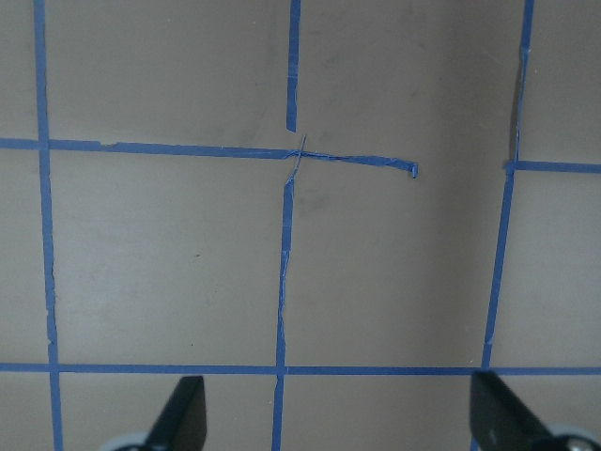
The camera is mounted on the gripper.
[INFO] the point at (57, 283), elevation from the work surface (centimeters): 0.0
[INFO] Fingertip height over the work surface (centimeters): 30.2
